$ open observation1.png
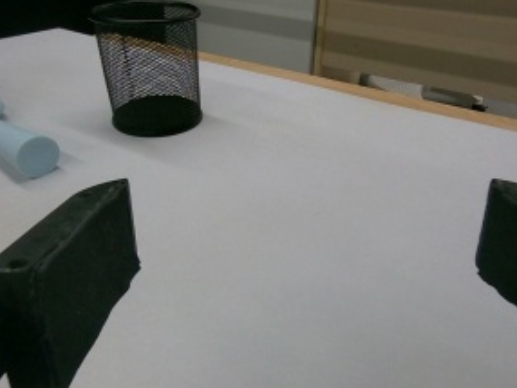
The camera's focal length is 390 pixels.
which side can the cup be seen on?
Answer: Left
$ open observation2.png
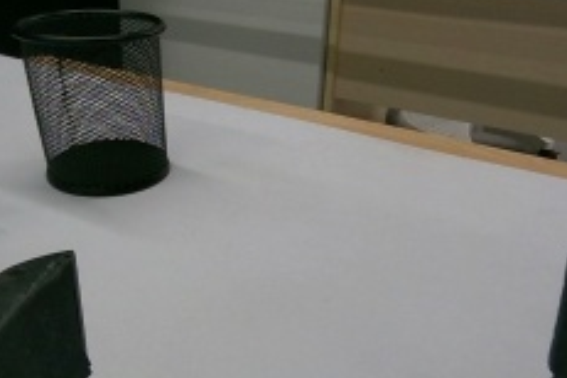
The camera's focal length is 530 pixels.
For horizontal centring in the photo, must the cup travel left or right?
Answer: Right
